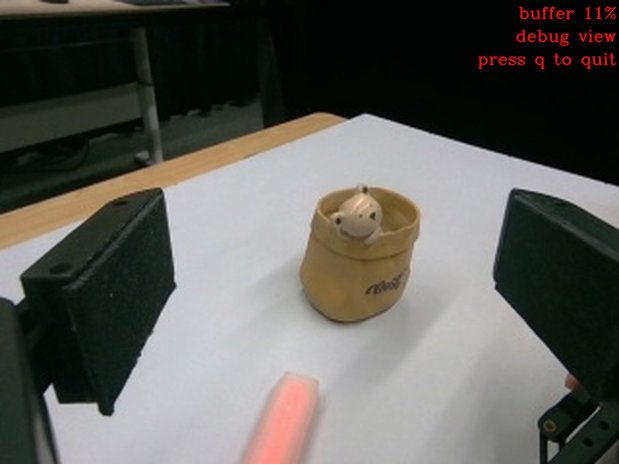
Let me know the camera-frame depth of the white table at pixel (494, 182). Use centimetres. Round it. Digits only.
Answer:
54
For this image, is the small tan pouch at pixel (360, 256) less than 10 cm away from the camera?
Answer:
no
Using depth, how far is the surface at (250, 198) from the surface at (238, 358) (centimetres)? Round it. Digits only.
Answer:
22
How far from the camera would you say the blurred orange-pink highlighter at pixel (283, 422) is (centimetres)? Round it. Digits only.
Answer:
23
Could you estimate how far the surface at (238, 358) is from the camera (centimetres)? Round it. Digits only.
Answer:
29
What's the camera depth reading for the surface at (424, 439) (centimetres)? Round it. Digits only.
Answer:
24
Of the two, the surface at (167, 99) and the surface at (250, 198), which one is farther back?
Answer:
surface at (167, 99)
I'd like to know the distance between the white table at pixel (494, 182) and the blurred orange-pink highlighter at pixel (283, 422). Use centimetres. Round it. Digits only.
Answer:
43
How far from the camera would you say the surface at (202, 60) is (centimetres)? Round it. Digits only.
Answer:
245
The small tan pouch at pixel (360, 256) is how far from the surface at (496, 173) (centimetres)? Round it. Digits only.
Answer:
36
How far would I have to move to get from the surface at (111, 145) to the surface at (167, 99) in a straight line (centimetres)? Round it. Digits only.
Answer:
45
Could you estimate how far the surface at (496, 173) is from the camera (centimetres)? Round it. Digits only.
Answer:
56
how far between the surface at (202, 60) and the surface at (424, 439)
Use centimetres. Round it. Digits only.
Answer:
257
